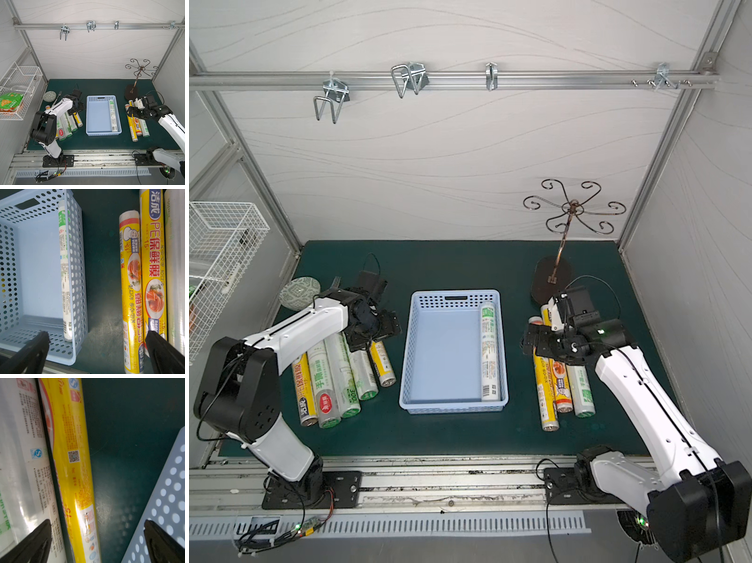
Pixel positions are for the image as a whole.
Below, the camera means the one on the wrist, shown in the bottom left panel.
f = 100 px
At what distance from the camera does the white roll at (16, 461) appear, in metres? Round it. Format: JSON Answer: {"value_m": 0.09}
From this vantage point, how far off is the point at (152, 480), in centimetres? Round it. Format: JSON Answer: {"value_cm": 15}
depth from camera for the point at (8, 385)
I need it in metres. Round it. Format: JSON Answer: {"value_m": 0.08}
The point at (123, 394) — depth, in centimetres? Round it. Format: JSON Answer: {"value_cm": 12}
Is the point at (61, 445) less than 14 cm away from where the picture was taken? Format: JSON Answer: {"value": true}
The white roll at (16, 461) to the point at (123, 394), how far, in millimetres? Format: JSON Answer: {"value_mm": 134}
